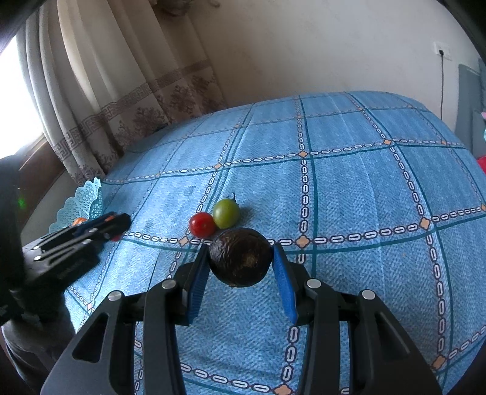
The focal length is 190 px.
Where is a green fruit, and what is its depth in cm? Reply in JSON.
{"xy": [225, 211], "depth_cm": 18.4}
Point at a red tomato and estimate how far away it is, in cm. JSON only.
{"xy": [201, 222], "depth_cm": 18.4}
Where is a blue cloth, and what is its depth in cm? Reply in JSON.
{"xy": [370, 194], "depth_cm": 15.7}
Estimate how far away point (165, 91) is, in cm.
63.4
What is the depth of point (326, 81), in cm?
80.4
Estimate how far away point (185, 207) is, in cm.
24.0
